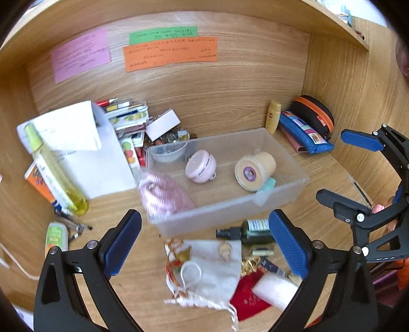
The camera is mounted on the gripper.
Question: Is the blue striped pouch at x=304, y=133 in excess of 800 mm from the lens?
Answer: Nope

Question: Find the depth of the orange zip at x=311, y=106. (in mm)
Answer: 359 mm from the camera.

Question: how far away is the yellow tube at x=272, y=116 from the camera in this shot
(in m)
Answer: 0.423 m.

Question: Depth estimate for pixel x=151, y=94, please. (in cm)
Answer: That's 32.6 cm.

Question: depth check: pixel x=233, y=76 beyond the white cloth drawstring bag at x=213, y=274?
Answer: Yep

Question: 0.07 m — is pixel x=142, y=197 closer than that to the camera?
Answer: Nope

